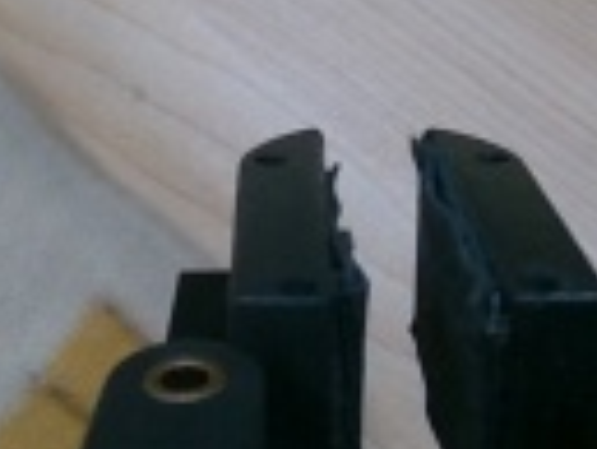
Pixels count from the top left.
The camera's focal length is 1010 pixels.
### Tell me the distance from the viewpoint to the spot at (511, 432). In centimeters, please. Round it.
8

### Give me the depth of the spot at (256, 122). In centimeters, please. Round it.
23

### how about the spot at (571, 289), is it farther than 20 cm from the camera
no

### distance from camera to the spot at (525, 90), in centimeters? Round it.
23

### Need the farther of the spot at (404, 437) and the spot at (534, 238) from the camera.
spot at (404, 437)

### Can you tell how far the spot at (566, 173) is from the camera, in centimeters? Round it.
22

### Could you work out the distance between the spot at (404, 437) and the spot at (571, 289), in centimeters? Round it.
12

